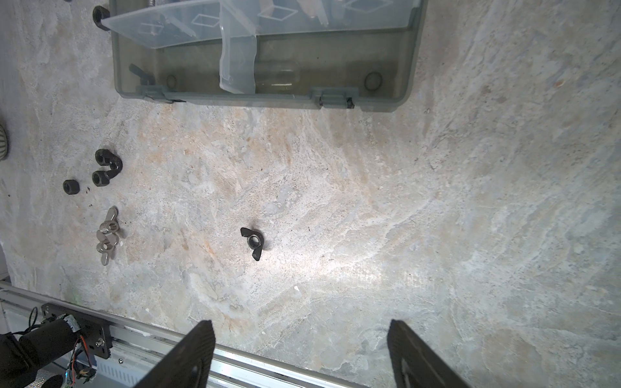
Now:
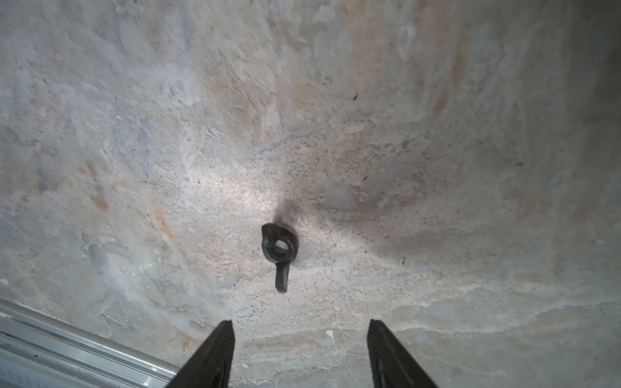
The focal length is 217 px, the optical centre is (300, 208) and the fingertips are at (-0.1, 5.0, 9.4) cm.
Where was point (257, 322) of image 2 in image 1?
[260, 294]
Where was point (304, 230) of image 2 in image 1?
[263, 229]
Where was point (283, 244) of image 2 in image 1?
[255, 239]
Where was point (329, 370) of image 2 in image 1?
[307, 318]
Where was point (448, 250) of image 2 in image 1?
[324, 216]
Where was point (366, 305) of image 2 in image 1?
[305, 261]
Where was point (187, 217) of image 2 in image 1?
[218, 241]
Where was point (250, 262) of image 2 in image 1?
[247, 255]
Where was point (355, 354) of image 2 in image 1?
[315, 299]
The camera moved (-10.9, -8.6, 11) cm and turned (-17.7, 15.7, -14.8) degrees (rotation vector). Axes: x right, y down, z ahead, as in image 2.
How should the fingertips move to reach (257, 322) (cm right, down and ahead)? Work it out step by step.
Same point in image 1: (260, 294)
Lens distortion: small
With the camera's turn undone = (260, 294) rotated by (17.7, -15.7, 14.8) degrees = (185, 207)
Shift in y = 207 - 322 = -115 px
Pixels from centre = 207 - 208 = -1 px
Depth = (focal length · move down - pixels from centre · move ahead) / shift = (217 · (-8.6) - (-1) · 11) / (-115) = (-1866.2 - (-11)) / (-115) = -1855.2 / (-115) = 16.1 cm
Right of the camera ≈ -3.1 cm
Down from the camera ≈ 7.9 cm
Offset = (right, down, depth) - fingertips = (-3.1, 7.9, 16.1) - (-0.1, 5.0, 9.4) = (-3.0, 2.9, 6.7) cm
Would the fingertips close on that exact spot? no
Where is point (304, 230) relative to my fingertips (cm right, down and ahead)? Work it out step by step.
Same point in image 1: (263, 229)
Lens distortion: small
With the camera's turn undone = (263, 229) rotated by (17.7, -15.7, 14.8) degrees = (200, 140)
Shift in x = 200 - 304 = -104 px
Pixels from centre = 200 - 300 = -100 px
Depth = (focal length · move right - pixels from centre · move ahead) / shift = (217 · (-10.9) - (-100) · 11) / (-104) = (-2365.3 - (-1100)) / (-104) = -1265.3 / (-104) = 12.2 cm
Right of the camera = (x - centre x) · depth / focal length = (304 - 300) · 12.2 / 217 = 0.2 cm
Down from the camera = (y - centre y) · depth / focal length = (230 - 208) · 12.2 / 217 = 1.2 cm
Offset = (right, down, depth) - fingertips = (0.2, 1.2, 12.2) - (-0.1, 5.0, 9.4) = (0.3, -3.8, 2.8) cm
Would the fingertips close on that exact spot? no
